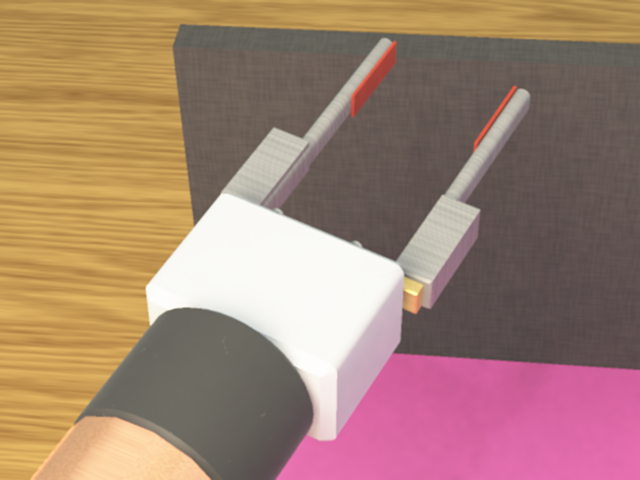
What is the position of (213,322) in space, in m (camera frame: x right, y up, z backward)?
(-0.037, -0.029, -0.606)

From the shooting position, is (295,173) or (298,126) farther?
(298,126)

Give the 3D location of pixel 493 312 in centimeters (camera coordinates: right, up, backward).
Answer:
(9.5, -4.0, -95.2)

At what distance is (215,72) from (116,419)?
32.4 cm

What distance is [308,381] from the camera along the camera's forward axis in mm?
615

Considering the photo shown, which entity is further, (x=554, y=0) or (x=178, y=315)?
(x=554, y=0)

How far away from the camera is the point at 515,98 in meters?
0.721

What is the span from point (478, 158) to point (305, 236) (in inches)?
3.60

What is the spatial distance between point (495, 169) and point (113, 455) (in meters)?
0.369

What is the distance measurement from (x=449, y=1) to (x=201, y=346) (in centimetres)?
182.2

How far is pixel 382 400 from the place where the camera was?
95.7 centimetres

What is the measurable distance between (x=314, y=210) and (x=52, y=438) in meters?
0.940

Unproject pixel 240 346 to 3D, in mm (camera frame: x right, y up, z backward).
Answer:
(-27, -37, -601)

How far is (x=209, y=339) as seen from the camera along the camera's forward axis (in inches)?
23.65

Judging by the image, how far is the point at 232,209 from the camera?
2.151 ft

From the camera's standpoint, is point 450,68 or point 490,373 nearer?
point 450,68

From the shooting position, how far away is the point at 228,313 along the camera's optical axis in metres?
0.622

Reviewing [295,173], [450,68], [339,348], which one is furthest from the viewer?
[450,68]

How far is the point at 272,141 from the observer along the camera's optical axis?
0.701 metres

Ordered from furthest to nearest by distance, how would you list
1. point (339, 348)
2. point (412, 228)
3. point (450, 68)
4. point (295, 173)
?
point (412, 228)
point (450, 68)
point (295, 173)
point (339, 348)

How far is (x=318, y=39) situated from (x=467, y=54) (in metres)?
0.075

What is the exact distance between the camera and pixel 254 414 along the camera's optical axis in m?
0.593

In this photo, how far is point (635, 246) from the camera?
0.907 m
